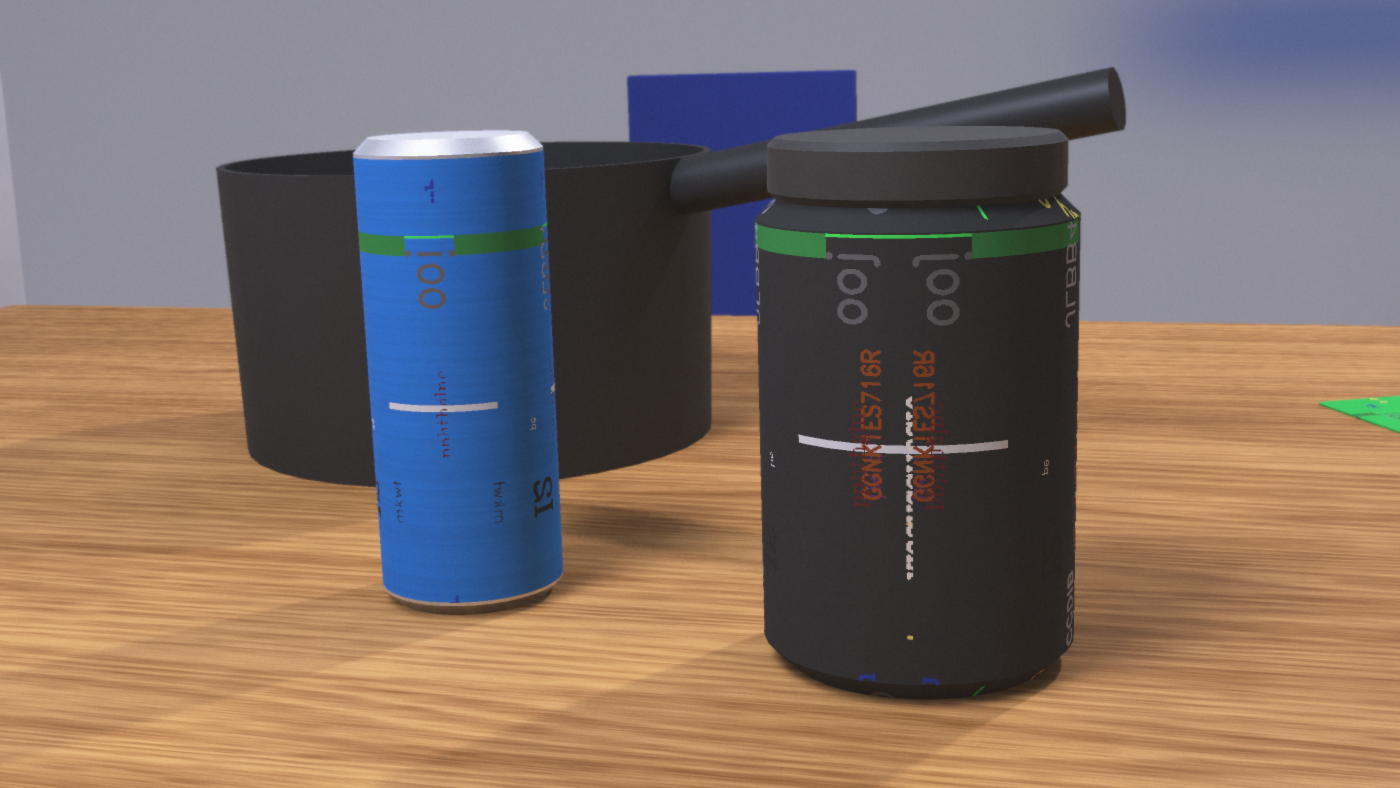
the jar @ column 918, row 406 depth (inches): 15.2
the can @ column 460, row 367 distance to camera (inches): 18.1
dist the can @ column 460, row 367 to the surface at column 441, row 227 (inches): 1.5
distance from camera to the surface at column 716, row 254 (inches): 146.4
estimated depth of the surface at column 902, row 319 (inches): 15.1
